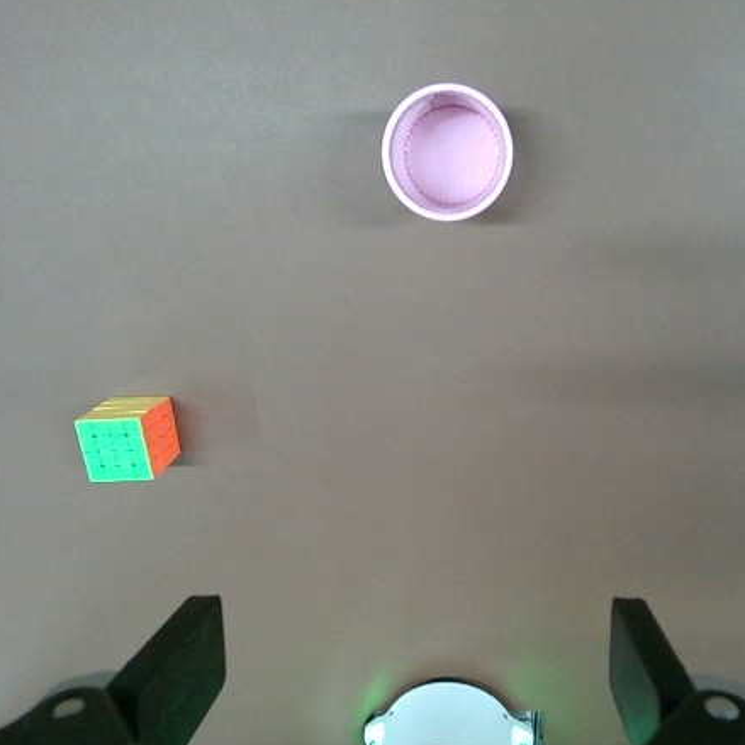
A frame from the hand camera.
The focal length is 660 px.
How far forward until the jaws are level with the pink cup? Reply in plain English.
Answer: About 388 mm, forward only.
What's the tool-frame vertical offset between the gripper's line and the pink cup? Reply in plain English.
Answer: 228 mm up in the tool frame.
